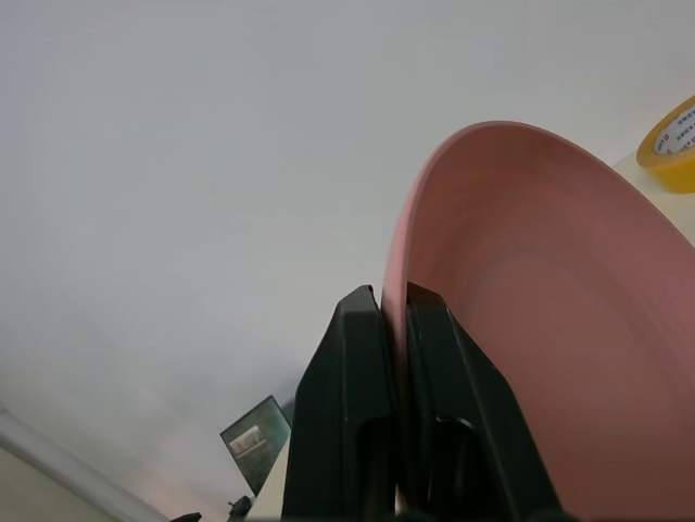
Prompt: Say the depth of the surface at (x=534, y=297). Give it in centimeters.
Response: Roughly 17 cm.

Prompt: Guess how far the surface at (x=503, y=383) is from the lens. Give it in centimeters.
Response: Estimated at 7 cm.

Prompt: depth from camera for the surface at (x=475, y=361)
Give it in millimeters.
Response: Looks like 68 mm.

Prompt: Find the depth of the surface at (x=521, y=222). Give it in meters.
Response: Its depth is about 0.17 m.

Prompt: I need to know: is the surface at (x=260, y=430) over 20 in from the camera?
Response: yes

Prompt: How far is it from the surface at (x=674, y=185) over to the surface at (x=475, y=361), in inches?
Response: About 18 in.

